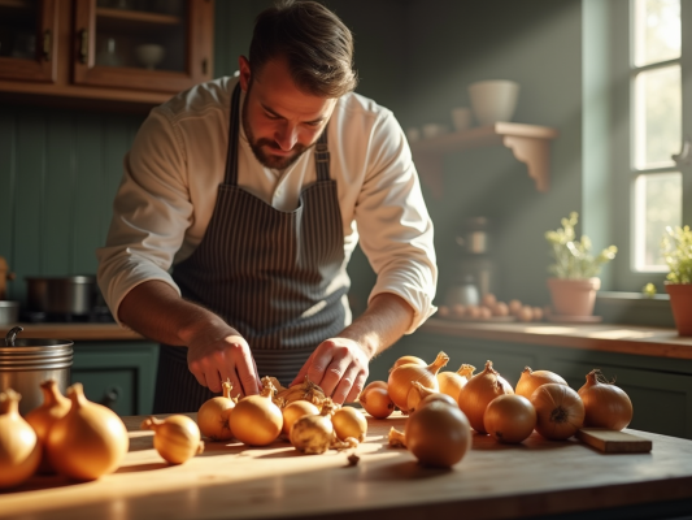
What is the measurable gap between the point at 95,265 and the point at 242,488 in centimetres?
261

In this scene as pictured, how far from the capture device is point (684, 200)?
266 centimetres

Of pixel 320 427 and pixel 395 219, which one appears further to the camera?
pixel 395 219

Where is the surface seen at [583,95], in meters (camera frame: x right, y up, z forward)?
(0.86, 0.60, 2.89)

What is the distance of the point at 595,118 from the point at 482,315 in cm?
83

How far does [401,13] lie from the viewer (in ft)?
12.7

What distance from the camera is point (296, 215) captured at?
5.97 ft

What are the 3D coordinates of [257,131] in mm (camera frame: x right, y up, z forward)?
(-190, 275, 1704)

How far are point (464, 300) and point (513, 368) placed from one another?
0.53 m

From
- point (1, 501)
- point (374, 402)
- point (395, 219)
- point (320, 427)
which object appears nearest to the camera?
point (1, 501)

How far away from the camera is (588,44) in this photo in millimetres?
2900

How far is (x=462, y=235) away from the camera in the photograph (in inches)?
126

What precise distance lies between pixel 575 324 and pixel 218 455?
6.34 ft

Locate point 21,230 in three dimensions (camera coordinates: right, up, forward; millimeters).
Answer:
(-1297, 117, 3169)

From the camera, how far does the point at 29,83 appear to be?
288cm

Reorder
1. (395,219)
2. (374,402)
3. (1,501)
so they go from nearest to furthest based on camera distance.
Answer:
(1,501) < (374,402) < (395,219)

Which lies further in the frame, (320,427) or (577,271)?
(577,271)

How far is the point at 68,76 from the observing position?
293 cm

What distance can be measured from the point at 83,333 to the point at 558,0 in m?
2.11

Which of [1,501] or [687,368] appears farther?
[687,368]

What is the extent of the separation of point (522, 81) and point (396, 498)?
262 cm

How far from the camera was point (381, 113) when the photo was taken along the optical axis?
6.33 feet

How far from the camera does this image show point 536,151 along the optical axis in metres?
2.98
